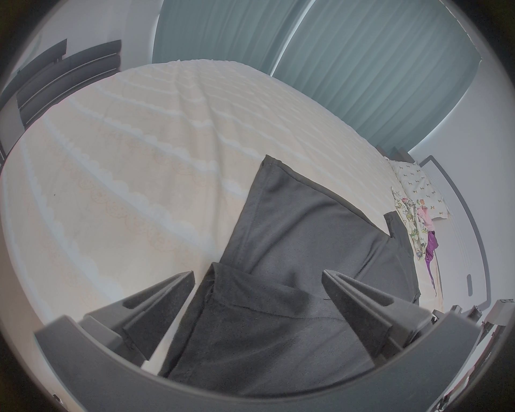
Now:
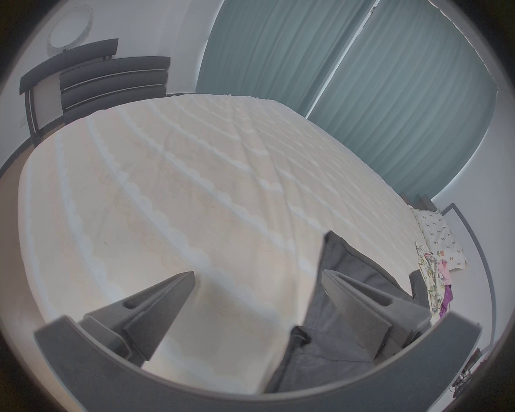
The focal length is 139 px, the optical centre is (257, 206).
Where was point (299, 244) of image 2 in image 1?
[227, 169]
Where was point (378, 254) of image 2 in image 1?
[340, 188]
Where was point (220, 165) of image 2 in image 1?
[152, 115]
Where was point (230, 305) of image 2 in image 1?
[141, 224]
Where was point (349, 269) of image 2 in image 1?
[296, 195]
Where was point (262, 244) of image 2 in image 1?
[182, 169]
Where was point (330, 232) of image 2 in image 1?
[266, 156]
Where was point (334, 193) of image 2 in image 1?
[284, 131]
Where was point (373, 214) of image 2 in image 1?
[336, 153]
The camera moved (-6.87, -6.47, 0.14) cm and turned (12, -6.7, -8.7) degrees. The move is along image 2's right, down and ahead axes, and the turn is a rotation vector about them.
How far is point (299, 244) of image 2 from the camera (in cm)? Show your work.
Same point in image 1: (227, 169)
Lens distortion: small
Corrected for the turn = (227, 169) rotated by (-12, 6.7, 8.7) degrees = (248, 197)
Disparity in x = 248 − 299 = -51 px
Pixels from centre = 248 − 257 = -9 px
Depth = (focal length × move right − pixels from centre × move ahead) / disparity = (139 × (-6.87) − (-9) × 0.14) / (-51) = (-954.93 − (-1.26)) / (-51) = -953.67 / (-51) = 18.7 cm
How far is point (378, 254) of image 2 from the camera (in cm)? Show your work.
Same point in image 1: (340, 188)
Lens distortion: too large to triangulate
Estimated depth ≈ 24.6 cm
